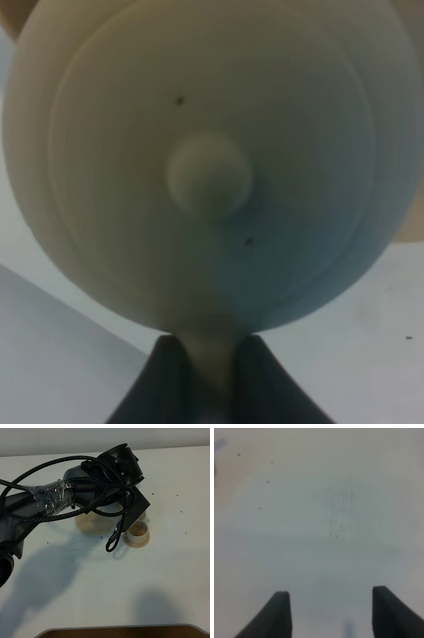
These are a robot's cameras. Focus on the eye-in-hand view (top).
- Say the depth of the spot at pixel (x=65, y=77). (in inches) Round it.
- The camera is 4 in from the spot at pixel (x=65, y=77).
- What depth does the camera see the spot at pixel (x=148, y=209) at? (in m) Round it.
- The spot at pixel (x=148, y=209) sits about 0.10 m away.
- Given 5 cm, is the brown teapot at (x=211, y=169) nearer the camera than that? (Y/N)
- N.
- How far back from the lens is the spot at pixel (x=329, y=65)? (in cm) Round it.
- The camera is 10 cm from the spot at pixel (x=329, y=65).
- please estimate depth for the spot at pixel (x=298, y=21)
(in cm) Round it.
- Maybe 9 cm.
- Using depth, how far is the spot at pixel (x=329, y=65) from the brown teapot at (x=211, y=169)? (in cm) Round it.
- The distance is about 3 cm.
